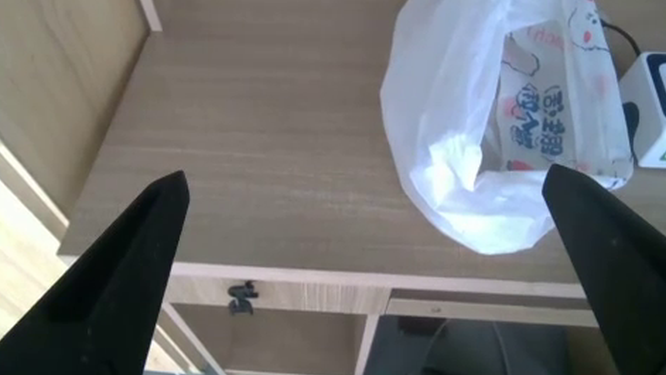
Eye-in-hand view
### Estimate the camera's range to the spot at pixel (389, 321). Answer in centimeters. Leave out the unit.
112.1

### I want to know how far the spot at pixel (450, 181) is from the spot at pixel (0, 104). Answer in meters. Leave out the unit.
0.380

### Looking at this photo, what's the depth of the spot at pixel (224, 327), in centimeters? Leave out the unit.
90.4

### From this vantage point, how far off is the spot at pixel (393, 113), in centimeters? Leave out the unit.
46.0

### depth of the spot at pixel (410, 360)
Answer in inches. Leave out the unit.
42.1

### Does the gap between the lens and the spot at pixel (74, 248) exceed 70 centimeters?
Nope.

